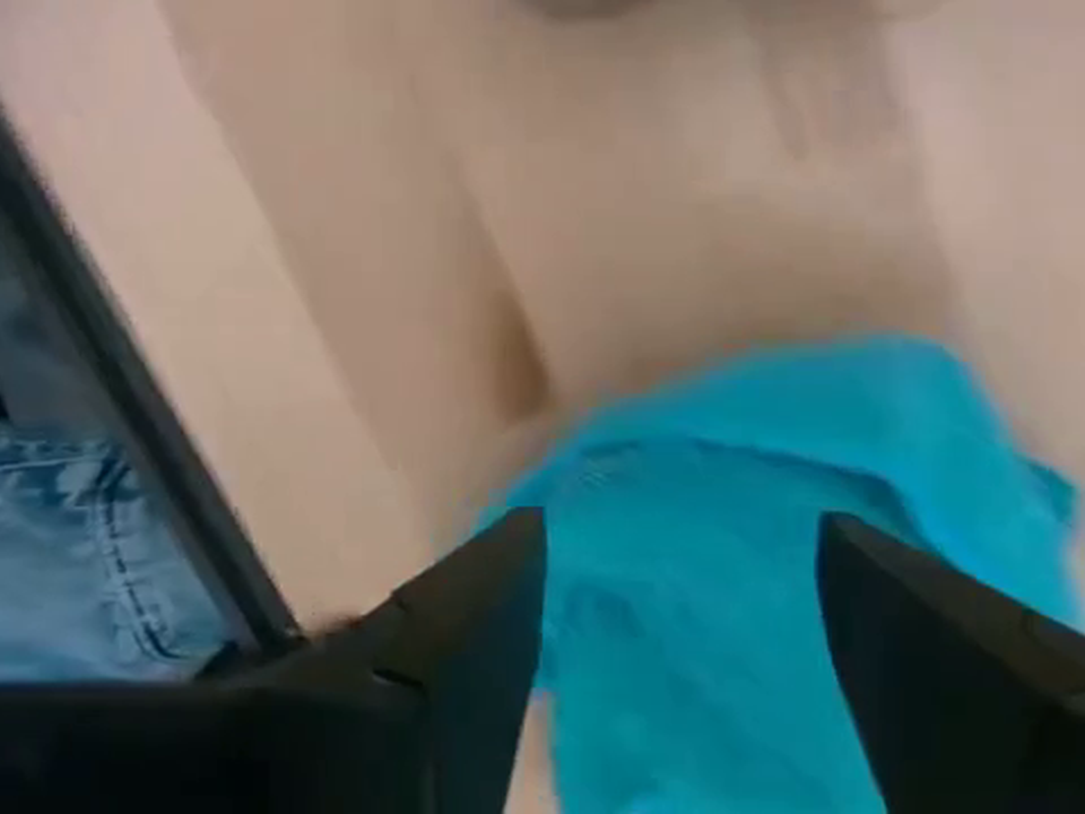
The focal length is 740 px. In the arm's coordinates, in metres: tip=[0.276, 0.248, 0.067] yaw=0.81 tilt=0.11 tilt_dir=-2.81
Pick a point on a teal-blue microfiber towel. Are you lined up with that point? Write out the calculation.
Teal-blue microfiber towel: at (688, 487)
Where the gripper would land: (692, 420)
Error right in the image: about 0.000 m
Error up in the image: about -0.016 m
Image right, in the arm's axes = (cos(yaw), sin(yaw)) = (cos(0.81), sin(0.81)) = (0.689, 0.724)
Image up, in the arm's axes = (-sin(yaw), cos(yaw)) = (-0.724, 0.689)
Move = error right * image right + error up * image up = 0.000 * (0.689, 0.724) + (-0.016) * (-0.724, 0.689) = (0.012, -0.011) m
New position = tip + move = (0.276, 0.248) + (0.012, -0.011) = (0.288, 0.237) m
Distance to move = sqrt(0.012^2 + (-0.011)^2) = 0.016 m
Lined up (within 0.02 m)? 0.016 < 0.02, so yes
